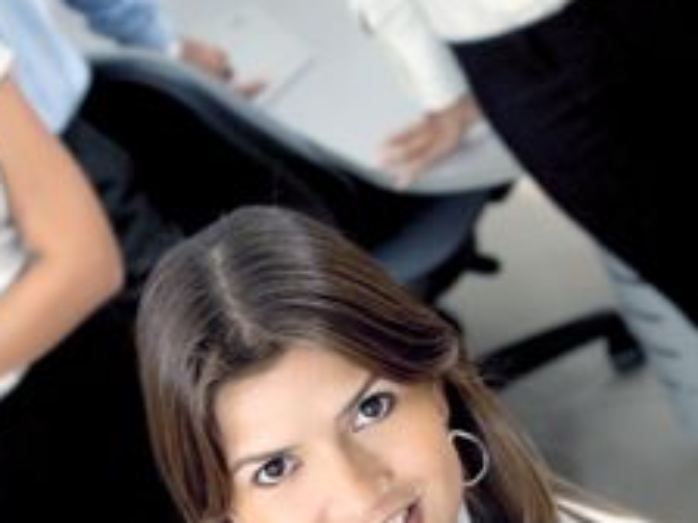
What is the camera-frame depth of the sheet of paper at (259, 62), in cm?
313.7
